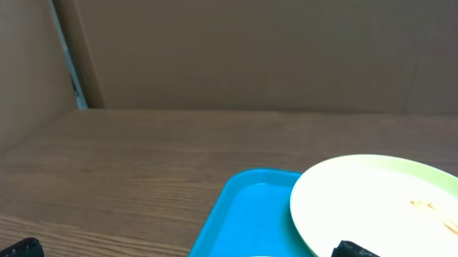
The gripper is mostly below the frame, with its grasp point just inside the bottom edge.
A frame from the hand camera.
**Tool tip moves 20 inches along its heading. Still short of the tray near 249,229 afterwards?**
No

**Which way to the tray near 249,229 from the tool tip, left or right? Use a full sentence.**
From the hand's current position, the tray near 249,229 is to the right.

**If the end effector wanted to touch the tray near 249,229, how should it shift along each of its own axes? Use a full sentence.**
The hand-frame displacement from the fingertips to the tray near 249,229 is 2.6 inches right, 5.8 inches down and 7.1 inches forward.

